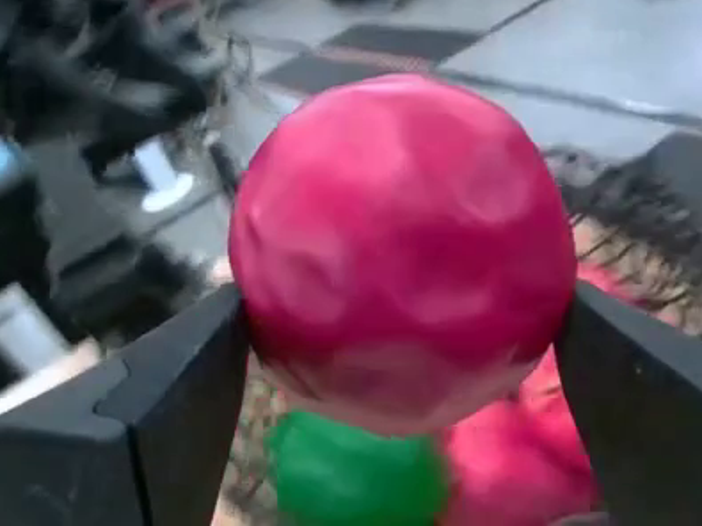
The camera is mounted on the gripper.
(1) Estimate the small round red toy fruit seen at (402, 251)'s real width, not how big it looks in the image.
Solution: about 5 cm
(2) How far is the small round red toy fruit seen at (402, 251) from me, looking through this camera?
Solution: about 9 cm
